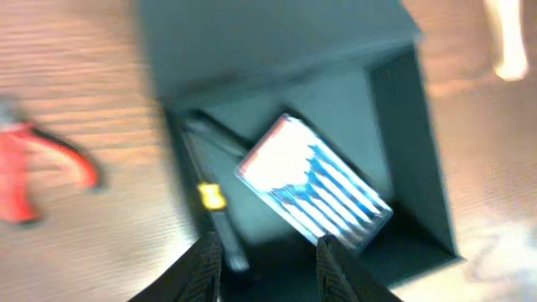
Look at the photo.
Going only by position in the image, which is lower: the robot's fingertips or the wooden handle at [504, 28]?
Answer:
The robot's fingertips.
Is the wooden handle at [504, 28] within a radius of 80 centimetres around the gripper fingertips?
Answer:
Yes.
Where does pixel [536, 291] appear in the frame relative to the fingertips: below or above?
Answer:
Below.
